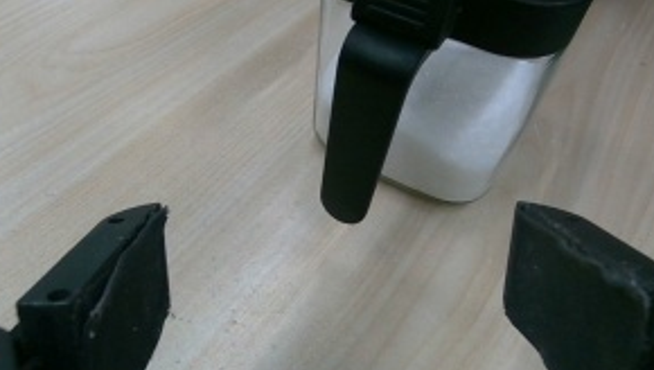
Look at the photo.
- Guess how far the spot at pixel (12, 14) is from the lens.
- 24.3cm
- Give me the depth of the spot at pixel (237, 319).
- 15.0cm
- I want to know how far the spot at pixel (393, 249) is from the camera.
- 16.9cm
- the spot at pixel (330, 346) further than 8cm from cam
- Yes
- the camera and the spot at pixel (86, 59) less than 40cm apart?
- Yes
